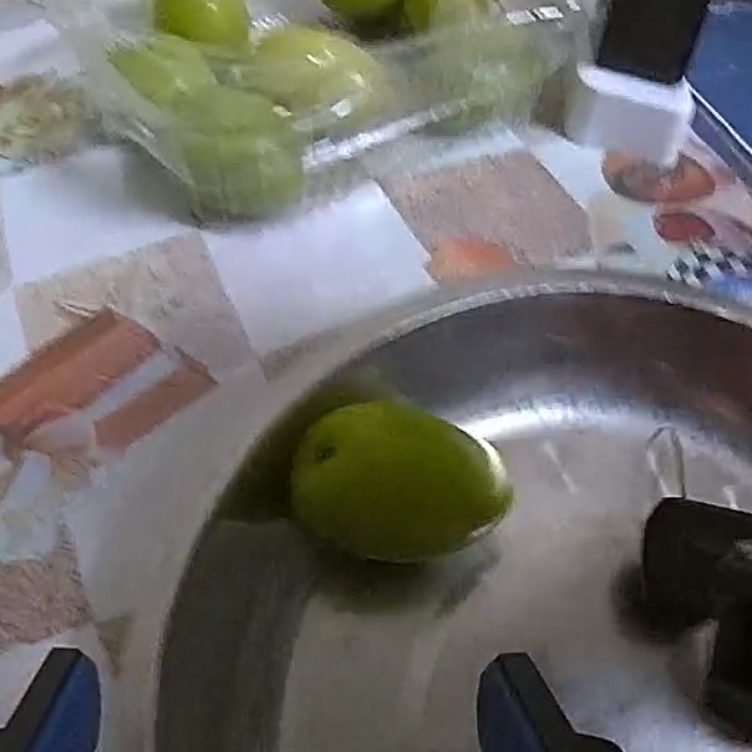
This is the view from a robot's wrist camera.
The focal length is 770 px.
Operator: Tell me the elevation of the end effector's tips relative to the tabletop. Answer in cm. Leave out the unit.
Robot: 5.3
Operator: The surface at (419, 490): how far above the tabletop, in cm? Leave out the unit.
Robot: 3.3
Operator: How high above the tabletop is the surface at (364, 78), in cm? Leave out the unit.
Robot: 3.4
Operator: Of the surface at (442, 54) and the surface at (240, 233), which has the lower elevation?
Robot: surface at (240, 233)
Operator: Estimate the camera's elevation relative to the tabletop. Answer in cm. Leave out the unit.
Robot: 18.4
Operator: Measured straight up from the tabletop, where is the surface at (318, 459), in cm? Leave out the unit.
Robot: 3.4
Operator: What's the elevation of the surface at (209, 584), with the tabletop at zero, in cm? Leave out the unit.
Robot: 2.5
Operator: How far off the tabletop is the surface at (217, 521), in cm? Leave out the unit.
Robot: 2.9
